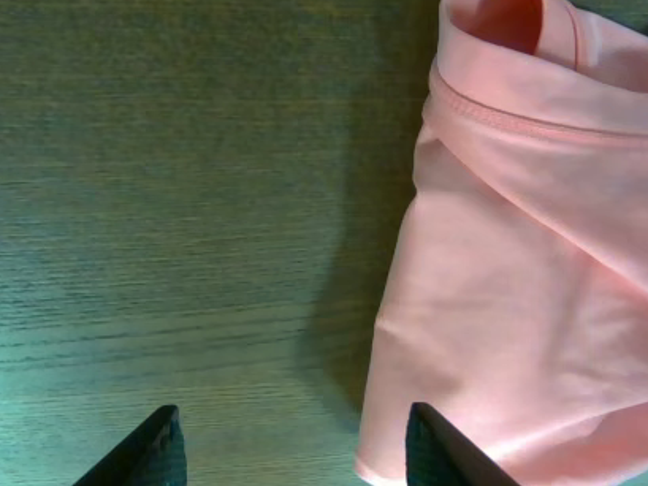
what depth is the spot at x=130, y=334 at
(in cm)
20.7 cm.
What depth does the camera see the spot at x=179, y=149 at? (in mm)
181 mm.
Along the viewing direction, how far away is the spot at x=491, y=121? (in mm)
159 mm.
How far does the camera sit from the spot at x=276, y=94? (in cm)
17.9 cm.
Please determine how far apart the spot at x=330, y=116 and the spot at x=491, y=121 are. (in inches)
2.2 in.
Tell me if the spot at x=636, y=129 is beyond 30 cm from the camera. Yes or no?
No.
